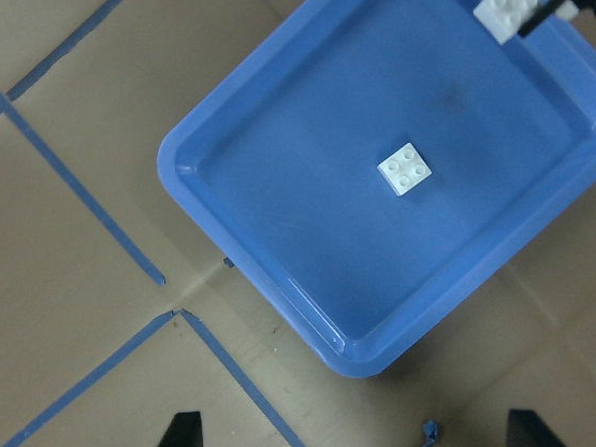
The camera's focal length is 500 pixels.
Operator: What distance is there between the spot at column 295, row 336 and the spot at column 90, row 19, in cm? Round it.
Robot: About 34 cm apart.
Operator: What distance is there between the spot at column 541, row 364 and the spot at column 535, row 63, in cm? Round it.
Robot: About 27 cm apart.
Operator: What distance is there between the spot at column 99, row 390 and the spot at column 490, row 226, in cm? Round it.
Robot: About 39 cm apart.
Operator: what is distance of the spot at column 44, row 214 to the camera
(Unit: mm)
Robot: Estimated at 469 mm.
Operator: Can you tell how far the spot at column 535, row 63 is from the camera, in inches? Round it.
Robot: About 17 in from the camera.
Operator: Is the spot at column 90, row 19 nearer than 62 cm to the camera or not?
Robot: yes
